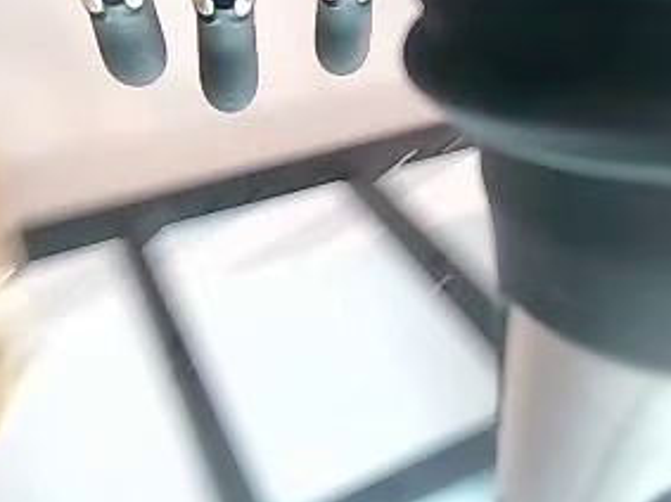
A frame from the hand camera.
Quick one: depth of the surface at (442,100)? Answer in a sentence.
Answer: The distance between the camera and the surface at (442,100) comes out to 6.4 cm.
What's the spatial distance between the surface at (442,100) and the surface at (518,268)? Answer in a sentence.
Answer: The segment joining the surface at (442,100) and the surface at (518,268) has a length of 2.0 cm.
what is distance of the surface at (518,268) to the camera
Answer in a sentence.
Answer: The z-distance from the camera to the surface at (518,268) is 7.3 cm.
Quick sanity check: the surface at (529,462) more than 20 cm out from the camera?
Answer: no
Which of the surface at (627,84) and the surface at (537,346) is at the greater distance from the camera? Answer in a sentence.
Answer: Of the surface at (627,84) and the surface at (537,346), the one with the larger depth is the surface at (537,346).
